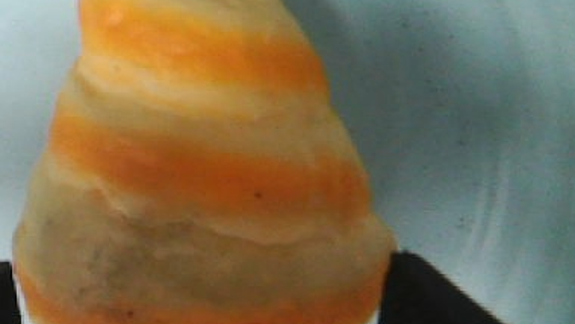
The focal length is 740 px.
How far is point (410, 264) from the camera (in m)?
0.11
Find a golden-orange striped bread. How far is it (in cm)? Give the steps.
Location: (203, 249)
Opposite edges: (15, 237), (331, 109)
Apparent span = √((331 − 15)² + (237 − 109)²) = 341 px
Actual span ≈ 7.1 cm
Distance = focal length × actual span ÷ apparent span = 740 × 7.1 ÷ 341 = 15.4 cm
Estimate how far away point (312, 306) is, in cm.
14.5
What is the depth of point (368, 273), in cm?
15.4
